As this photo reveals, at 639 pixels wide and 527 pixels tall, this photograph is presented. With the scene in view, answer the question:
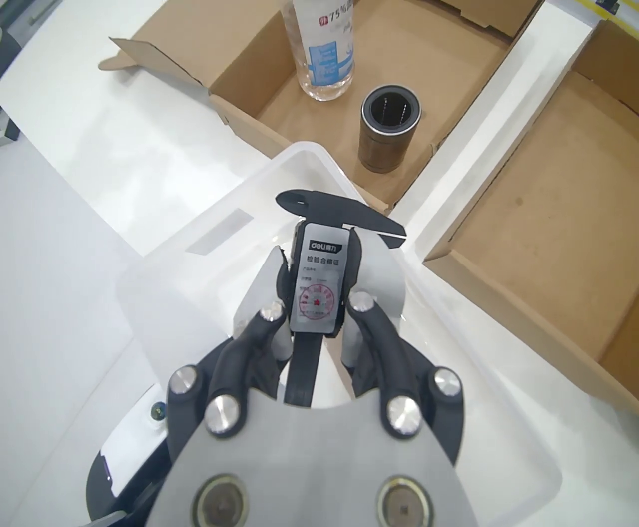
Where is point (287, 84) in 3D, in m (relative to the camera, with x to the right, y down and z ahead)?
(-0.039, -0.213, 0.293)

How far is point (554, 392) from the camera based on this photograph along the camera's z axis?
0.219 meters

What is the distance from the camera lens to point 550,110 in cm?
25.2

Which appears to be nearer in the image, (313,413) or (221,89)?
(313,413)

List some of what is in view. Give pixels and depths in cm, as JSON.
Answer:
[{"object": "dark linear bearing", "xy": [389, 128], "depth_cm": 19.9}, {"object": "black caliper", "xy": [339, 212], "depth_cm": 11.9}]

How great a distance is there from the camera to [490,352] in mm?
230

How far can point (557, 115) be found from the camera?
0.250m

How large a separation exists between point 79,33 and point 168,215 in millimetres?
431

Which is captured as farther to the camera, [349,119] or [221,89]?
[349,119]

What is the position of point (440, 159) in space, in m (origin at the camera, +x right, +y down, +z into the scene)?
(0.136, -0.105, 0.262)

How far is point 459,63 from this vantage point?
27.1cm

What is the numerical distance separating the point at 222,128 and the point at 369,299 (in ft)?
1.016

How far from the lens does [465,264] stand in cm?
17.8

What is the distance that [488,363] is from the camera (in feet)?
0.752

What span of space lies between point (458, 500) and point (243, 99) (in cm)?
33.6

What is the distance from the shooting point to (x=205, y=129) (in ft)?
0.987

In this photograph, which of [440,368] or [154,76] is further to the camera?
[154,76]

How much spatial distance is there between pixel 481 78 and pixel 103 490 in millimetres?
1273
